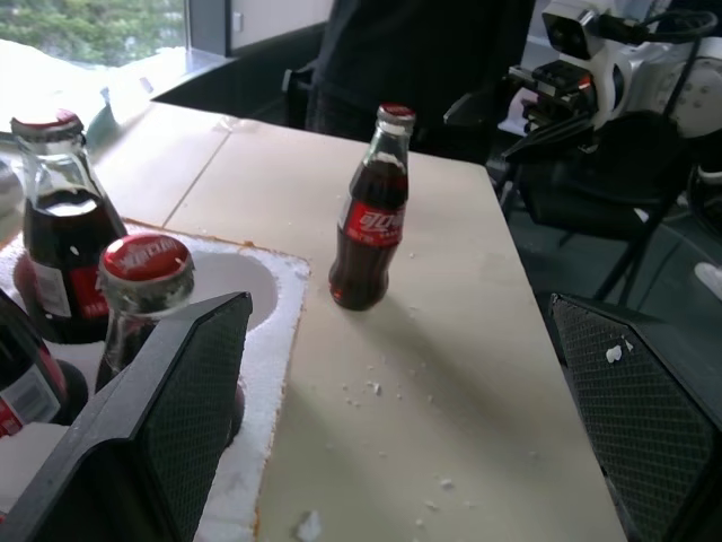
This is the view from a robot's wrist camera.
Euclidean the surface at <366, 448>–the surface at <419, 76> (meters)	0.743
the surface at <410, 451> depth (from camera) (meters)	0.305
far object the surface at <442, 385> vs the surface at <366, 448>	surface at <442, 385>
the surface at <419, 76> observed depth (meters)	0.845
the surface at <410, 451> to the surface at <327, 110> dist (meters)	0.746
